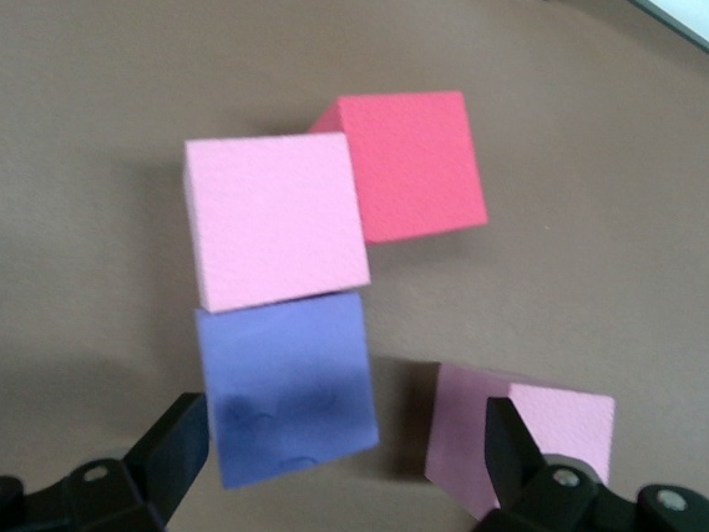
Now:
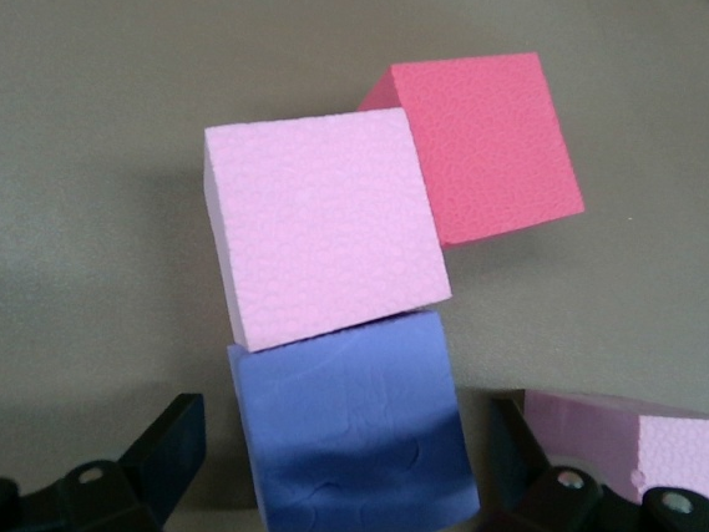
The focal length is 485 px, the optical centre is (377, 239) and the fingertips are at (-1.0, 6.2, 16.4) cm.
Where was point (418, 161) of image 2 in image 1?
[352, 176]
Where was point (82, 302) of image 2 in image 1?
[78, 265]
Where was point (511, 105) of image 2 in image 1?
[435, 134]
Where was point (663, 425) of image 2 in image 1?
[529, 392]
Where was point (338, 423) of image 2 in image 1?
[274, 371]
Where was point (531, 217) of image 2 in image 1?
[441, 224]
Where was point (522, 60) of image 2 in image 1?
[449, 97]
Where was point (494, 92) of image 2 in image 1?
[421, 123]
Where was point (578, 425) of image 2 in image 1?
[473, 391]
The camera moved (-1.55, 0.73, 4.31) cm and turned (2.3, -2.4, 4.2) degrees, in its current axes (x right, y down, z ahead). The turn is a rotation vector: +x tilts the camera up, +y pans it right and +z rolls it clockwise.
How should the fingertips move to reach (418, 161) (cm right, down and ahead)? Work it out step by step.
In image 1: (352, 176)
Lens distortion: small
Without the rotation = (352, 176) rotated by (-2.3, 2.4, -4.2) degrees = (369, 197)
Disparity in x = 369 - 418 = -49 px
Pixels from centre = 369 - 377 = -8 px
Depth = (focal length * move right - pixels from centre * move ahead) / disparity = (485 * (-1.55) - (-8) * 4.31) / (-49) = (-751.75 - (-34.48)) / (-49) = -717.27 / (-49) = 14.6 cm
Right of the camera = (x - centre x) * depth / focal length = (418 - 377) * 14.6 / 485 = 1.2 cm
Down from the camera = (y - centre y) * depth / focal length = (161 - 239) * 14.6 / 485 = -2.3 cm
From the fingertips = (right, down, depth) - fingertips = (1.2, -2.3, 14.6) - (-1.0, 6.2, 16.4) = (2.2, -8.5, -1.8) cm
Would the fingertips close on that exact spot? no
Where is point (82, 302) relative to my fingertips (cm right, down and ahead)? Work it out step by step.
In image 1: (78, 265)
Lens distortion: small
Without the rotation = (78, 265) rotated by (-2.3, 2.4, -4.2) degrees = (108, 304)
Disparity in x = 108 - 82 = 26 px
Pixels from centre = 108 - 377 = -269 px
Depth = (focal length * move right - pixels from centre * move ahead) / disparity = (485 * (-1.55) - (-269) * 4.31) / 26 = (-751.75 - (-1159.39)) / 26 = 407.64 / 26 = 15.7 cm
Right of the camera ~ -9.7 cm
Down from the camera ~ 2.0 cm
From the fingertips = (right, down, depth) - fingertips = (-9.7, 2.0, 15.7) - (-1.0, 6.2, 16.4) = (-8.7, -4.2, -0.7) cm
Would the fingertips close on that exact spot? no
